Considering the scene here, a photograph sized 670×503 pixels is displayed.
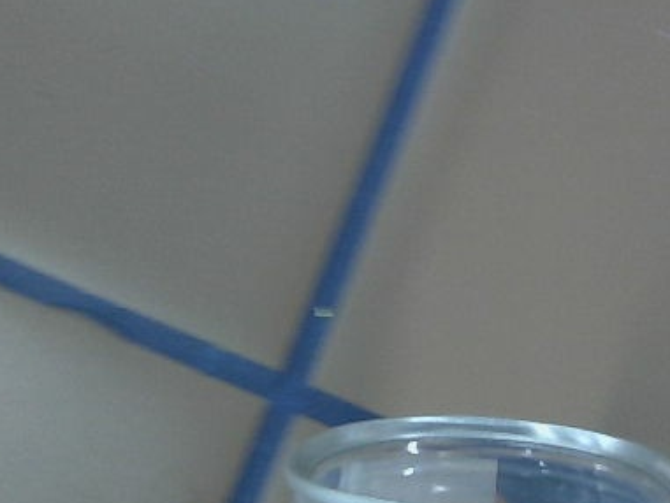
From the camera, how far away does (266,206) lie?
0.275 meters

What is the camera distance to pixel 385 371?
10.32 inches

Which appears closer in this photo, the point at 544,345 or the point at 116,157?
the point at 544,345

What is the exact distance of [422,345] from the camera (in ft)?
0.860

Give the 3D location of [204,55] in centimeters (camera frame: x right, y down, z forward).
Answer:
(-4.3, -6.6, 28.5)

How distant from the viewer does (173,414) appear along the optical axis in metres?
0.268

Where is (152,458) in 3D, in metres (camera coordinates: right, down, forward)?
(-0.058, 0.066, 0.267)

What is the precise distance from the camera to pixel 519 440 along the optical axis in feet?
0.544

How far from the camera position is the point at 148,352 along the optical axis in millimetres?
272

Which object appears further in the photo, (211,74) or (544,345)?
(211,74)

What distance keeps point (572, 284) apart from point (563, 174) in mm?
37

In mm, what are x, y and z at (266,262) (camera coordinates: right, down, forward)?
(-22, 4, 272)

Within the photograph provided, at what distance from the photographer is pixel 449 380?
26.0cm

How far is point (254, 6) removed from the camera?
0.286 m

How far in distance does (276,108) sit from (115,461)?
127mm

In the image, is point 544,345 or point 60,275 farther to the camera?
point 60,275

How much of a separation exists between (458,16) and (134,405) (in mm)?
168

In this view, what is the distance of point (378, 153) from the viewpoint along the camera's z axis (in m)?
0.273

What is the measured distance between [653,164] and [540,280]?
0.179ft

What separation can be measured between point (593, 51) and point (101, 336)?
0.189 metres

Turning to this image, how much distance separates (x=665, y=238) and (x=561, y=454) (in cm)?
12.2
